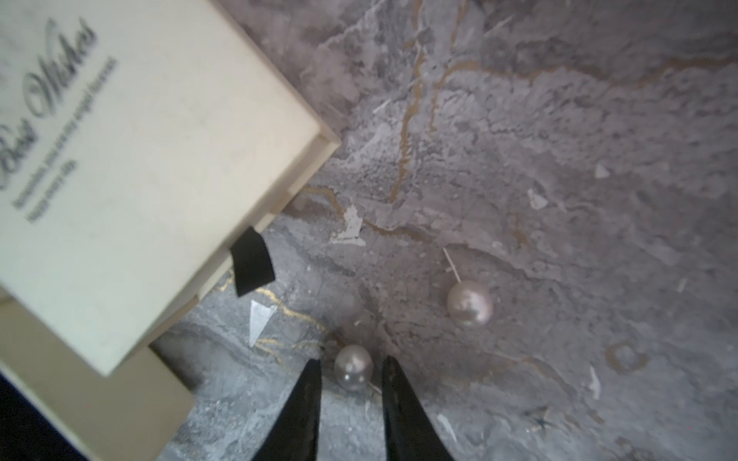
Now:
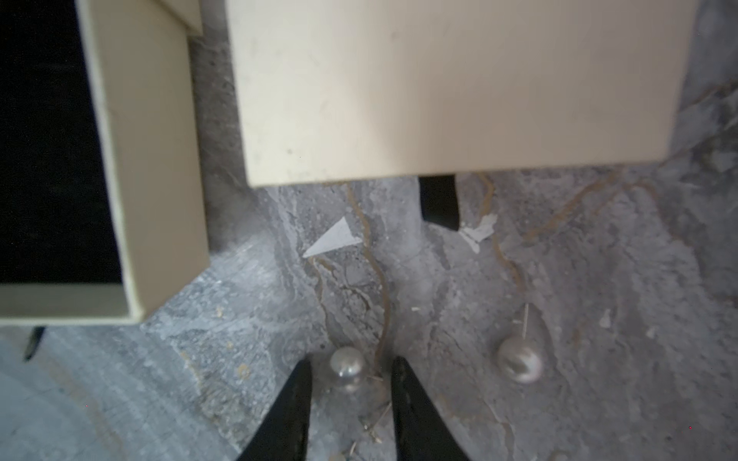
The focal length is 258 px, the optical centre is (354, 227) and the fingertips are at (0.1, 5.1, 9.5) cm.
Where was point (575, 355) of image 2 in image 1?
[537, 253]
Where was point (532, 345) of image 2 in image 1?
[480, 279]
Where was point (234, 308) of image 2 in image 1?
[240, 413]
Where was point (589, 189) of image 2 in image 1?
[408, 118]
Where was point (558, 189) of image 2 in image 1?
[382, 142]
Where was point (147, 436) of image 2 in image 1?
out of view
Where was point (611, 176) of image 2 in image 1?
[416, 91]
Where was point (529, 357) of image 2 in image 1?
[470, 298]
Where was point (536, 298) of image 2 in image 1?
[449, 237]
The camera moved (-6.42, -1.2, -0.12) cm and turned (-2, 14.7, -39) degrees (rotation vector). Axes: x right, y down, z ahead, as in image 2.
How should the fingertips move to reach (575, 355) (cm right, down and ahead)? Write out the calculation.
Match in image 1: (537, 253)
Lens distortion: small
With the camera's turn undone = (537, 253) rotated by (2, -14.7, 39) degrees = (409, 318)
Parallax in x = 409 - 575 = -166 px
Pixels from centre = 409 - 354 = 55 px
Depth = (focal length × move right - pixels from centre × move ahead) / parallax = (258 × (-6.42) - 55 × (-0.12)) / (-166) = (-1656.36 - (-6.6)) / (-166) = -1649.76 / (-166) = 9.9 cm
Right of the camera ≈ 8.6 cm
Down from the camera ≈ 4.6 cm
Offset = (right, down, depth) - fingertips = (8.6, 4.6, 9.9) - (0.1, 5.1, 9.5) = (8.5, -0.5, 0.4) cm
Between the fingers? no
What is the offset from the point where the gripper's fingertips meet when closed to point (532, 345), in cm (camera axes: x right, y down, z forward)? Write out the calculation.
Match in image 1: (480, 279)
Lens distortion: small
With the camera's turn undone = (480, 279) rotated by (2, -14.7, 39) degrees = (358, 309)
Parallax in x = 358 - 532 = -174 px
Pixels from centre = 358 - 354 = 4 px
Depth = (focal length × move right - pixels from centre × move ahead) / parallax = (258 × (-6.42) - 4 × (-0.12)) / (-174) = (-1656.36 - (-0.48)) / (-174) = -1655.88 / (-174) = 9.5 cm
Right of the camera ≈ 6.6 cm
Down from the camera ≈ 4.1 cm
Offset = (right, down, depth) - fingertips = (6.6, 4.1, 9.5) - (0.1, 5.1, 9.5) = (6.5, -1.0, 0.0) cm
Between the fingers? no
